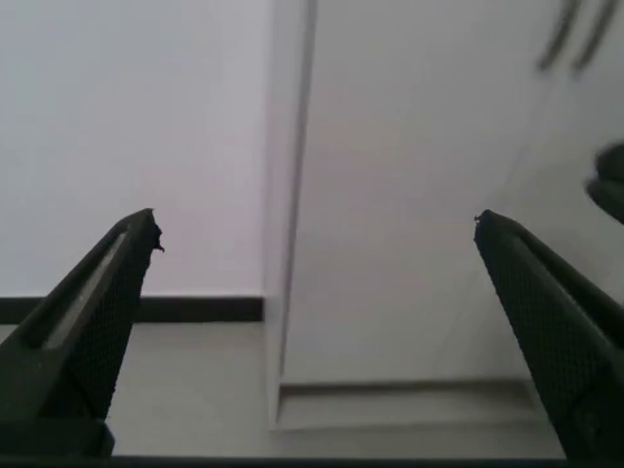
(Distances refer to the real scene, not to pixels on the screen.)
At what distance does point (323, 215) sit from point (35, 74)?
0.412m

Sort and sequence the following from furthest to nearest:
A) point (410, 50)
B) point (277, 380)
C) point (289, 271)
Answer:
1. point (277, 380)
2. point (289, 271)
3. point (410, 50)

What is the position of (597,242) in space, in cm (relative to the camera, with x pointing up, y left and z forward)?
(-1.0, -32.0, 49.5)

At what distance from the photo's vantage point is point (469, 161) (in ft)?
1.363

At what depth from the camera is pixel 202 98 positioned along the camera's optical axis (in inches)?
21.96

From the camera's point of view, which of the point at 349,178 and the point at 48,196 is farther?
the point at 48,196

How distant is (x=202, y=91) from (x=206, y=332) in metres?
0.401

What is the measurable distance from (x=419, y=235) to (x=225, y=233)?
329 mm

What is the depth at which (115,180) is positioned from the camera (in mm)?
592

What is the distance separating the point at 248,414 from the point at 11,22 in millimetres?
603

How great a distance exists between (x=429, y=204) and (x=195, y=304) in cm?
45.5

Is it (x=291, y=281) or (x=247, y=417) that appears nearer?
(x=291, y=281)

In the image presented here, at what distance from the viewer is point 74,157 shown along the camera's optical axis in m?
0.567

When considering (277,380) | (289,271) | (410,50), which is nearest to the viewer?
(410,50)

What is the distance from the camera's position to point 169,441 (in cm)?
57.8

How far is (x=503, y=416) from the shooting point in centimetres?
69.2

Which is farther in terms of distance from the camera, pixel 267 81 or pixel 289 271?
pixel 267 81

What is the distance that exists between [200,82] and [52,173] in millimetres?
248

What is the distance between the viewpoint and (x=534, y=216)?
1.510ft

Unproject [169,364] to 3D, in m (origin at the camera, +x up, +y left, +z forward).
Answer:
(-0.212, 0.232, 0.669)

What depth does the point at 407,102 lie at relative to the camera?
0.373 meters

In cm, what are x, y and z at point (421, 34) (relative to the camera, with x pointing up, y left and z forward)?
(16.0, -8.7, 34.5)

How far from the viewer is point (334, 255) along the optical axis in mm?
447
